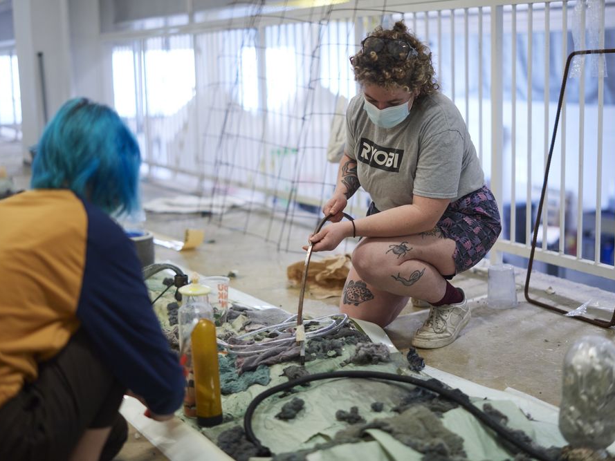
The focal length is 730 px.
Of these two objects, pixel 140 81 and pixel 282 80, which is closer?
pixel 282 80

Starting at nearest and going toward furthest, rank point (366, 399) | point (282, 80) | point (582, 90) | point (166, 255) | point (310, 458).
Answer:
point (310, 458)
point (366, 399)
point (582, 90)
point (166, 255)
point (282, 80)

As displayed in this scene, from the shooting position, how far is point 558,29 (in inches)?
211

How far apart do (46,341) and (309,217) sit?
129 inches

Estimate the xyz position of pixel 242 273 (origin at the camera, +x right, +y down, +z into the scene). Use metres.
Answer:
(-0.31, 0.20, 3.50)

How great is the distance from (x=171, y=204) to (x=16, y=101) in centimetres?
387

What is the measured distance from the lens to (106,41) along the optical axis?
22.4 feet

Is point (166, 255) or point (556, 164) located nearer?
point (166, 255)

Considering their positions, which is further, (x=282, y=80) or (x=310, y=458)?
(x=282, y=80)

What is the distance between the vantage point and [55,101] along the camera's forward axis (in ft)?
23.9

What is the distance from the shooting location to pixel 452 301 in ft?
8.43

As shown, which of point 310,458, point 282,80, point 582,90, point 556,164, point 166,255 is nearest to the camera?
point 310,458

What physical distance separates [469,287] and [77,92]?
5289mm

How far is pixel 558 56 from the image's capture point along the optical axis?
19.7 ft

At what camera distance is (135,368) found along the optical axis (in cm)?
142

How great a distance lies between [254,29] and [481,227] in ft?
9.32

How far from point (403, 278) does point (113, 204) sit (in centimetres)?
117

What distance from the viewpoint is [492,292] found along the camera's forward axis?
2.94m

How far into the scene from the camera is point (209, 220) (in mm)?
4755

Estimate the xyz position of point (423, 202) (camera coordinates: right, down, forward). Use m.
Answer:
(0.36, -0.09, 2.29)

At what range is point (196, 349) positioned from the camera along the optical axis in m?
1.80

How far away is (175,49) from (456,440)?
4.73 metres

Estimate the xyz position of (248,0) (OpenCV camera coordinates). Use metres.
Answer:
(-0.40, -1.56, 4.96)
